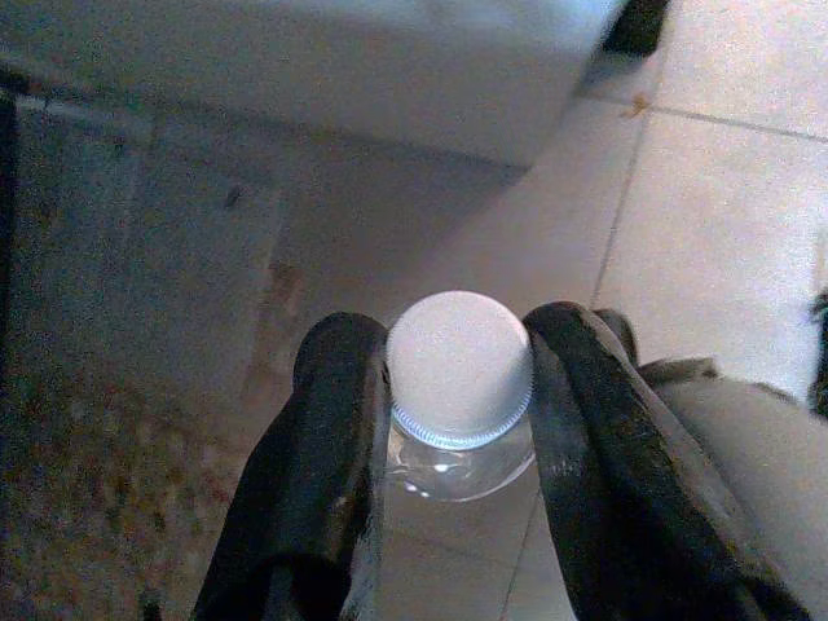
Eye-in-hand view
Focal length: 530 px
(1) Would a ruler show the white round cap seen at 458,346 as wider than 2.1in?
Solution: No
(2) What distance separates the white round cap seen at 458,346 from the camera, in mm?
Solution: 95mm
